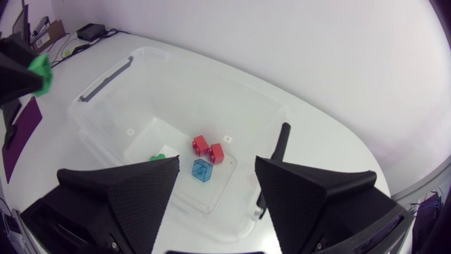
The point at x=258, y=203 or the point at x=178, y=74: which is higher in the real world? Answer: the point at x=258, y=203
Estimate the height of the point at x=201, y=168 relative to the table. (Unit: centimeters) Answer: 3.8cm
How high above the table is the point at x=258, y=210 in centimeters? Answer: 18.0cm
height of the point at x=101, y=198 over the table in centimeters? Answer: 27.1cm
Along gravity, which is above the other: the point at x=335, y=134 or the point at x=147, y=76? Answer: the point at x=147, y=76
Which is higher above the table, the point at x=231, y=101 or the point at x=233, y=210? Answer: the point at x=231, y=101
